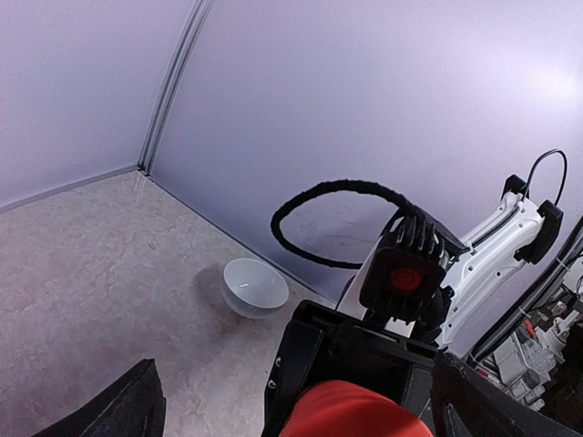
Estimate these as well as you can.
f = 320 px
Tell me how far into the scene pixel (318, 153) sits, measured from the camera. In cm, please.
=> 68.3cm
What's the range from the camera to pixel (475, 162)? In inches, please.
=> 22.6in
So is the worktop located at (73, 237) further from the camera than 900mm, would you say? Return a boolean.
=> False
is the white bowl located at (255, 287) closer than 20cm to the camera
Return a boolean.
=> False
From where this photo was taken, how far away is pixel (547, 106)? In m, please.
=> 0.479m
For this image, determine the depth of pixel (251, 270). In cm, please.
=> 57.1cm
